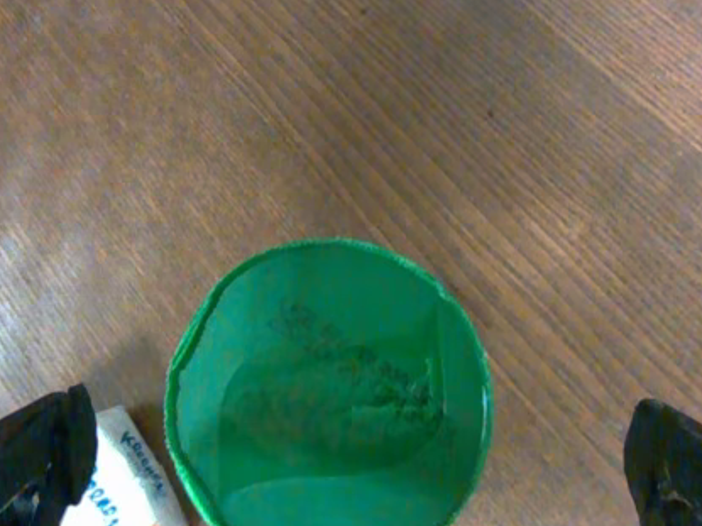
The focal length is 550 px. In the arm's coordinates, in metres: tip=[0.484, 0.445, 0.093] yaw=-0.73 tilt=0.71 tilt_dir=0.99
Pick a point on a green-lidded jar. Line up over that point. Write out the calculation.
Green-lidded jar: pixel (325, 386)
Where the gripper would land: (354, 424)
Offset right in the image ≈ -0.006 m
Offset up in the image ≈ 0.007 m
Image right, in the arm's axes = (cos(yaw), sin(yaw)) = (cos(-0.73), sin(-0.73)) = (0.745, -0.667)
Image up, in the arm's axes = (-sin(yaw), cos(yaw)) = (0.667, 0.745)
Move = offset right × image right + offset up × image up = -0.006 × (0.745, -0.667) + 0.007 × (0.667, 0.745) = (0.000, 0.009) m
Target = tip + move = (0.484, 0.445) + (0.000, 0.009) = (0.484, 0.454) m
Distance to move = √(0.000² + 0.009²) = 0.009 m
Lined up before the move (within 0.02 m)? 0.009 < 0.02, so yes
